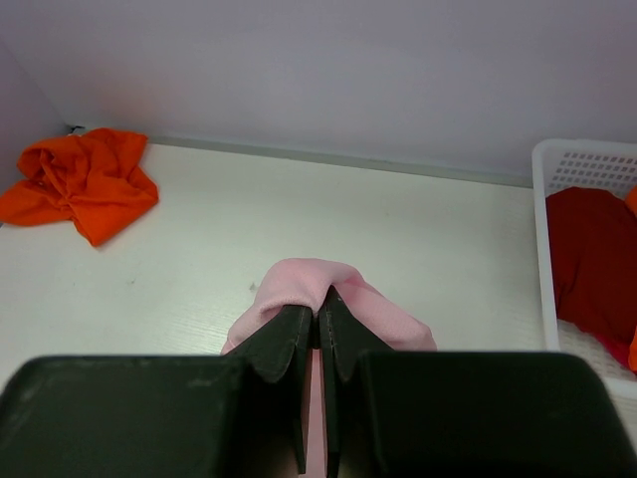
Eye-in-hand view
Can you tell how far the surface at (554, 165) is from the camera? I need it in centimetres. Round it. about 57 centimetres
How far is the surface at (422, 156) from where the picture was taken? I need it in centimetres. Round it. about 68 centimetres
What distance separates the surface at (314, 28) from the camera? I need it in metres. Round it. about 0.53 metres
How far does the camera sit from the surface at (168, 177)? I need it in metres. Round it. about 0.71 metres
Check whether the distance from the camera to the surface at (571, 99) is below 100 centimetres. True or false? true
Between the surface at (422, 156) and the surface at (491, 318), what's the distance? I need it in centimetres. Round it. about 29 centimetres
